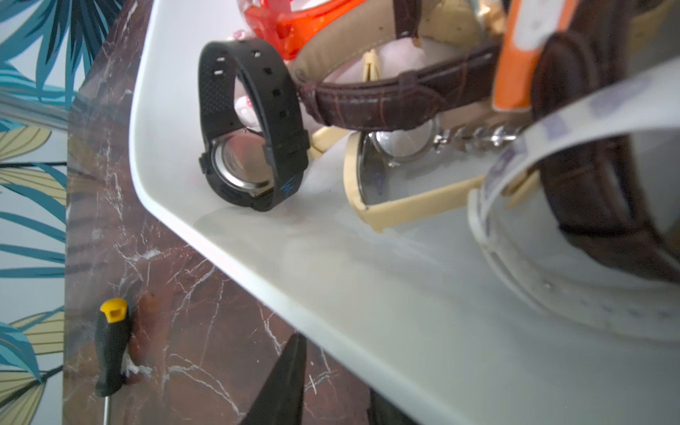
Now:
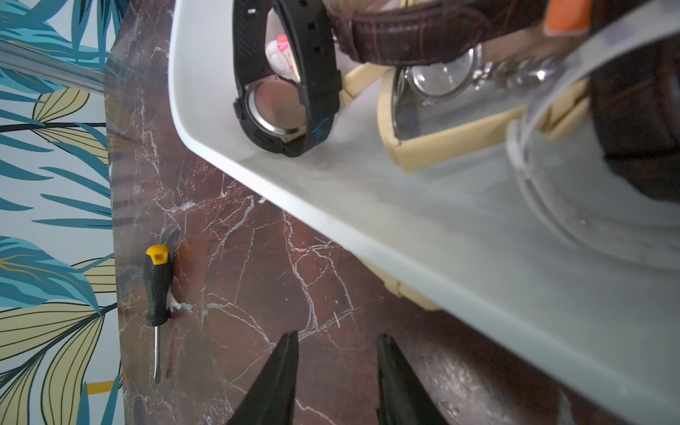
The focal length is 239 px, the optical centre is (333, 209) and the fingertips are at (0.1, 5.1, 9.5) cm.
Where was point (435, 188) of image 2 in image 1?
[406, 244]
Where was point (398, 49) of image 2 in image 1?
[361, 117]
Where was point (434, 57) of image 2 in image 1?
[396, 125]
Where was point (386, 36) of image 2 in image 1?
[348, 106]
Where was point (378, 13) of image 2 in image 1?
[340, 86]
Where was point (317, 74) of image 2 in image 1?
[282, 136]
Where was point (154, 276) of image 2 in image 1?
[107, 336]
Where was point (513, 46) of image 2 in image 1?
[469, 114]
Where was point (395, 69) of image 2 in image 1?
[360, 133]
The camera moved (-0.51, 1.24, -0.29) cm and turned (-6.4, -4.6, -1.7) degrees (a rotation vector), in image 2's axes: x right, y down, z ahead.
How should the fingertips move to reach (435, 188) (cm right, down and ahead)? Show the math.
Same point in image 1: (406, 244)
Lens distortion: small, but non-square pixels can throw off triangulation
Estimated depth ≈ 11.1 cm
Right of the camera = (x - centre x) * depth / focal length = (435 - 333) * 11.1 / 239 = 4.7 cm
Down from the camera = (y - centre y) * depth / focal length = (188 - 209) * 11.1 / 239 = -1.0 cm
Offset = (right, down, depth) - fingertips = (4.7, -1.0, 11.1) - (0.1, 5.1, 9.5) = (4.6, -6.1, 1.6) cm
Would the fingertips close on that exact spot? no
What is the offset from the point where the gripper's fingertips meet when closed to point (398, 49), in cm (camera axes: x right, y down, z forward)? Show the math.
Same point in image 1: (361, 117)
Lens distortion: small, but non-square pixels can throw off triangulation
Estimated depth ≈ 8.1 cm
Right of the camera ≈ 2.2 cm
Down from the camera ≈ -5.0 cm
Offset = (right, down, depth) - fingertips = (2.2, -5.0, 8.1) - (0.1, 5.1, 9.5) = (2.1, -10.1, -1.4) cm
Would the fingertips close on that exact spot? no
